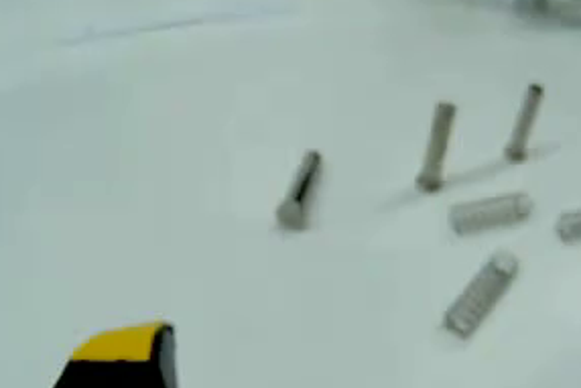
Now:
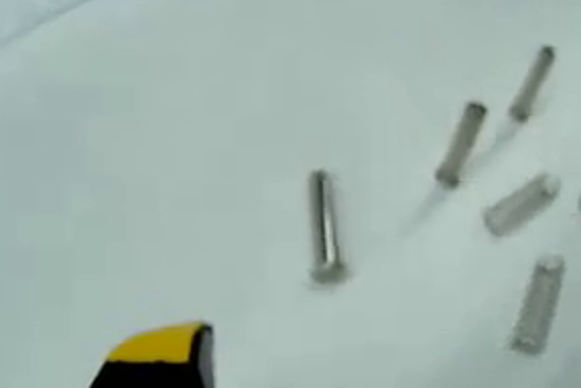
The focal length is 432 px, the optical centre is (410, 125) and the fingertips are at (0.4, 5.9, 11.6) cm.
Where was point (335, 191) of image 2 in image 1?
[322, 168]
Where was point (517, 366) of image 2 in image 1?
[444, 344]
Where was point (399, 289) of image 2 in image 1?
[352, 250]
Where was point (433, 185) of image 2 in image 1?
[411, 187]
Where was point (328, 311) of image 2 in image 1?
[284, 253]
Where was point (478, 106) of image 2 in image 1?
[447, 106]
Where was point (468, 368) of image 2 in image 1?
[401, 335]
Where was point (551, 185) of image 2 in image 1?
[525, 205]
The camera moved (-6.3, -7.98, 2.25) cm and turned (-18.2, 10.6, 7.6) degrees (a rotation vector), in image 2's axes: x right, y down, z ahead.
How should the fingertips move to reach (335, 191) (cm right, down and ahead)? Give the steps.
Same point in image 1: (322, 168)
Lens distortion: small
Corrected for the turn = (322, 168) rotated by (18.2, -10.6, -7.6) degrees = (230, 46)
Shift in y = 46 - 191 = -145 px
Pixels from centre = 46 - 125 = -79 px
Depth = (focal length × move down - pixels from centre × move ahead) / shift = (432 × (-7.98) - (-79) × 2.25) / (-145) = (-3447.36 - (-177.75)) / (-145) = -3269.61 / (-145) = 22.5 cm
Right of the camera = (x - centre x) × depth / focal length = (335 - 410) × 22.5 / 432 = -3.9 cm
Down from the camera = (y - centre y) × depth / focal length = (191 - 125) × 22.5 / 432 = 3.4 cm
From the fingertips = (right, down, depth) - fingertips = (-3.9, 3.4, 22.5) - (0.4, 5.9, 11.6) = (-4.3, -2.5, 10.9) cm
If I closed now, would that point be between the fingertips? no
